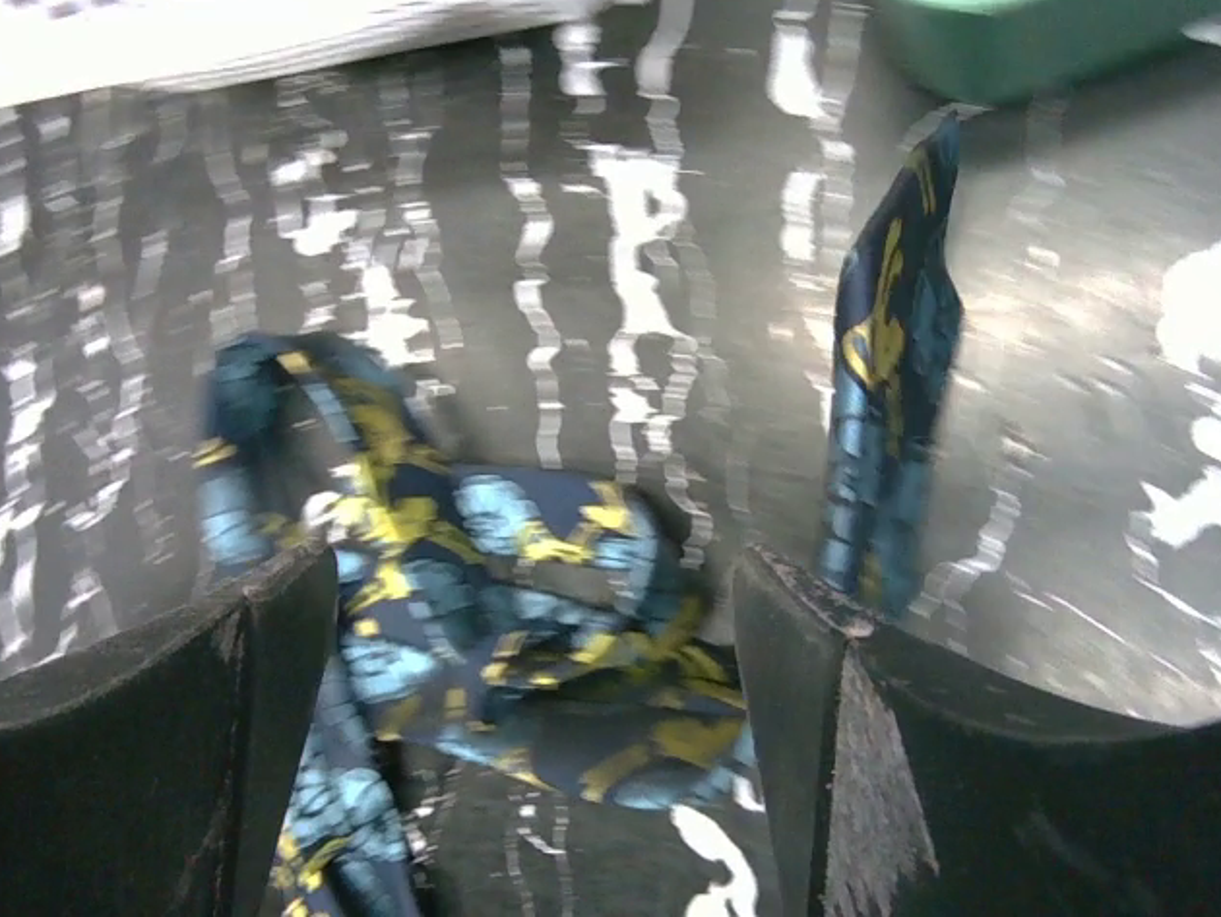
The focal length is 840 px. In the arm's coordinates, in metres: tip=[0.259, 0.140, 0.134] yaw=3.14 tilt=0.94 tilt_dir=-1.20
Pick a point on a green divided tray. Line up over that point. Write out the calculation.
Green divided tray: at (991, 43)
Where the gripper would land: (721, 508)
Offset right in the picture ≈ 0.074 m
Offset up in the picture ≈ 0.103 m
Picture right, in the arm's axes = (cos(yaw), sin(yaw)) = (cos(3.14), sin(3.14)) = (-1.000, 0.002)
Picture up, in the arm's axes = (-sin(yaw), cos(yaw)) = (-0.002, -1.000)
Move = offset right · picture right + offset up · picture up = 0.074 · (-1.000, 0.002) + 0.103 · (-0.002, -1.000) = (-0.074, -0.103) m
Goal = tip + move = (0.259, 0.140) + (-0.074, -0.103) = (0.185, 0.037) m
Distance to move = √((-0.074)² + (-0.103)²) = 0.127 m
Lined up to begin with (within 0.02 m)? 0.127 ≥ 0.02, so no
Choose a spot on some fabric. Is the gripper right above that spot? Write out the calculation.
Fabric: at (522, 664)
Where the gripper would land: (721, 508)
Offset right in the picture ≈ -0.052 m
Offset up in the picture ≈ -0.046 m
Picture right, in the arm's axes = (cos(yaw), sin(yaw)) = (cos(3.14), sin(3.14)) = (-1.000, 0.002)
Picture up, in the arm's axes = (-sin(yaw), cos(yaw)) = (-0.002, -1.000)
Move = offset right · picture right + offset up · picture up = -0.052 · (-1.000, 0.002) + (-0.046) · (-0.002, -1.000) = (0.052, 0.046) m
Goal = tip + move = (0.259, 0.140) + (0.052, 0.046) = (0.311, 0.186) m
Distance to move = √(0.052² + 0.046²) = 0.069 m
Lined up (within 0.02 m)? 0.069 ≥ 0.02, so no
